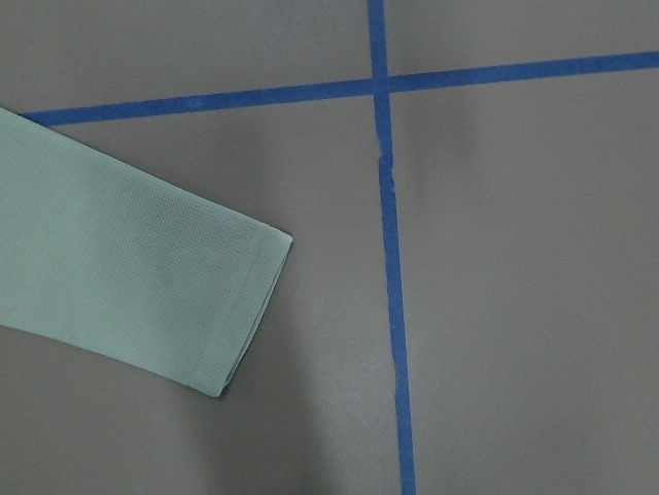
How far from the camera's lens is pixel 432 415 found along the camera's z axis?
329 mm

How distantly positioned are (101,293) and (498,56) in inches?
11.92

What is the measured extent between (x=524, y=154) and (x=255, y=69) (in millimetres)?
180

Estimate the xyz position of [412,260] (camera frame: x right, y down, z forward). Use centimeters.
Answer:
(5.4, 1.0, 31.7)

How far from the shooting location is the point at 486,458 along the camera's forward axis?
333 mm

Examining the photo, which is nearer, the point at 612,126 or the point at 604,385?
the point at 612,126

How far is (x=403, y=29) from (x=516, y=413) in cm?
26.6

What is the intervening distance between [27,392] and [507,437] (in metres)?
0.337

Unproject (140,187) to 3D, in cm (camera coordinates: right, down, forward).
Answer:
(-12.5, -3.9, 31.2)

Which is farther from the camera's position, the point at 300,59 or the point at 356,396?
the point at 356,396

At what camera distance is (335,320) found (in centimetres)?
32.3

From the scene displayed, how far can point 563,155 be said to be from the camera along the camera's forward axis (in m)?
0.306

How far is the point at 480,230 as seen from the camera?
0.313m

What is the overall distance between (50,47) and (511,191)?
1.019 feet

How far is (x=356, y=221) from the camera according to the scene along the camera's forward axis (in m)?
0.314

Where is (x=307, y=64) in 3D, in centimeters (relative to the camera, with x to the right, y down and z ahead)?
(-1.5, -11.5, 30.2)

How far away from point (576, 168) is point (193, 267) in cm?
25.9

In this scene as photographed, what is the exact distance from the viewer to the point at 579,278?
1.037 feet

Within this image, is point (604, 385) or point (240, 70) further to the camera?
point (604, 385)

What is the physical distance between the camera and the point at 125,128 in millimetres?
310

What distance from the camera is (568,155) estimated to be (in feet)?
1.004
